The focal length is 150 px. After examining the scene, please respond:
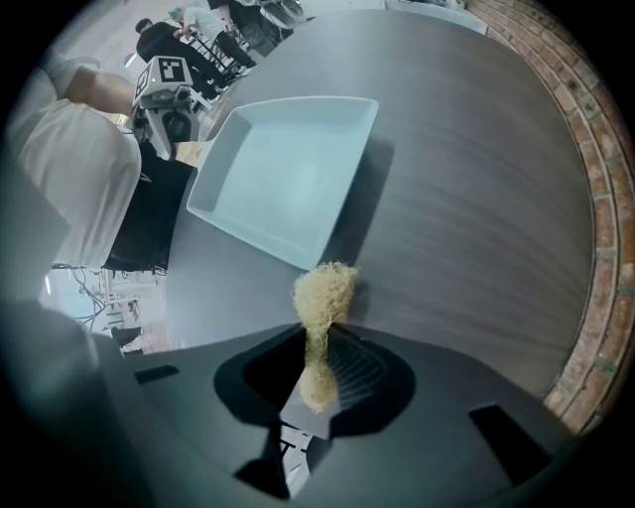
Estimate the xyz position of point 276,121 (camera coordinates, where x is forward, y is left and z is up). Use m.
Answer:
(0.158, 0.051, 0.169)

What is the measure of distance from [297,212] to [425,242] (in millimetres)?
128

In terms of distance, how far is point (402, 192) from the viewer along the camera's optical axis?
0.126 m

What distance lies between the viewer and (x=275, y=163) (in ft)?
0.537

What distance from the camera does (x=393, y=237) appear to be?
128 mm

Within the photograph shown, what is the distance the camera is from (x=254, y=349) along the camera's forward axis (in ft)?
0.202

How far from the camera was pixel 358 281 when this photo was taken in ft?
0.443

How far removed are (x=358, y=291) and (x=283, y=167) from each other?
0.158 meters

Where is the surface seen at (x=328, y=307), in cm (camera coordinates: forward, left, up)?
(10.3, -1.0, -4.0)

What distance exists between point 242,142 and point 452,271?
30.4cm

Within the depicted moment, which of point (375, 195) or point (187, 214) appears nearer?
point (375, 195)

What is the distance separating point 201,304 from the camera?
19.5cm

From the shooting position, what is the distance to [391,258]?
0.419 ft

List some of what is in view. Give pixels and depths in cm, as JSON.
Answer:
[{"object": "pan", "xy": [282, 175], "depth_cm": 16.0}]

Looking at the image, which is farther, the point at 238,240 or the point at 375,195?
the point at 238,240

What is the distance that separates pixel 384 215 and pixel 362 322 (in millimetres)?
104

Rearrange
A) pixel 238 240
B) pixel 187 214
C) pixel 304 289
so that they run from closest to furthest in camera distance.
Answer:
pixel 304 289 < pixel 238 240 < pixel 187 214

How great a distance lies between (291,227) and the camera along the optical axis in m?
0.154
